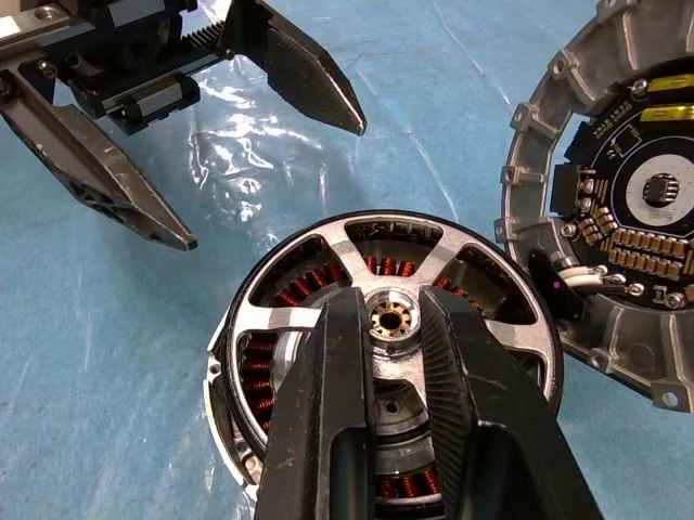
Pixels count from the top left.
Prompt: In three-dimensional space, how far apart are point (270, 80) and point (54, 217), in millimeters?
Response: 117 mm

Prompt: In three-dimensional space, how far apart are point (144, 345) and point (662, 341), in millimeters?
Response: 155 mm

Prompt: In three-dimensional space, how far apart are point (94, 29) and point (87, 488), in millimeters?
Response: 146 mm

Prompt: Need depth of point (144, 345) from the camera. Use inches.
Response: 6.1 in

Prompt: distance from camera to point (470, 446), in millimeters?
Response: 61 mm

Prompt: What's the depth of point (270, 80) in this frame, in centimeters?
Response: 17.5 cm

